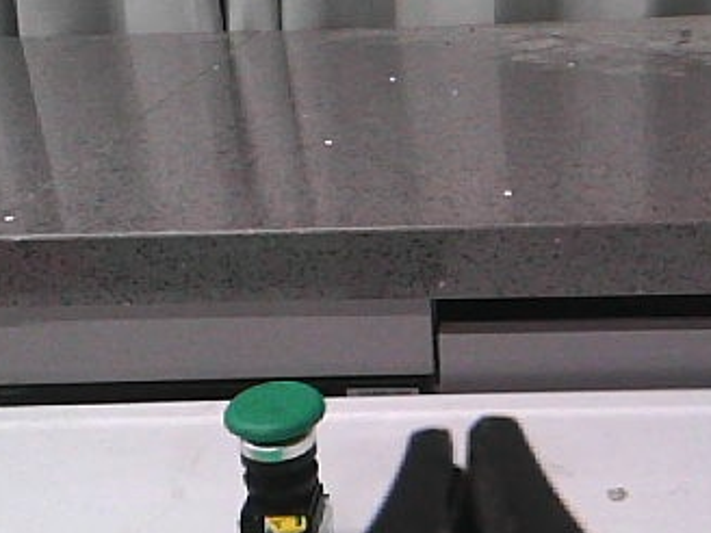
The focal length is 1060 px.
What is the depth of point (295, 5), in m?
1.139
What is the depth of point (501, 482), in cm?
9.7
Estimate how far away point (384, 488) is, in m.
0.491
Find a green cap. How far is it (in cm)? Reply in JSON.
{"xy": [274, 412], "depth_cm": 40.6}
